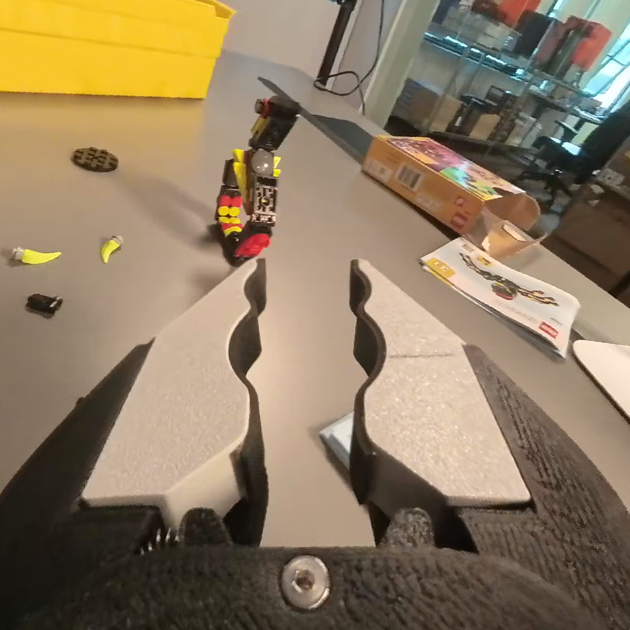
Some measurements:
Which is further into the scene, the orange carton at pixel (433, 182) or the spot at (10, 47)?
the orange carton at pixel (433, 182)
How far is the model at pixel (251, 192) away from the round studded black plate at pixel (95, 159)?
6.0 inches
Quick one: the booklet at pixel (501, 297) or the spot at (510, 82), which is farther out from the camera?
the spot at (510, 82)
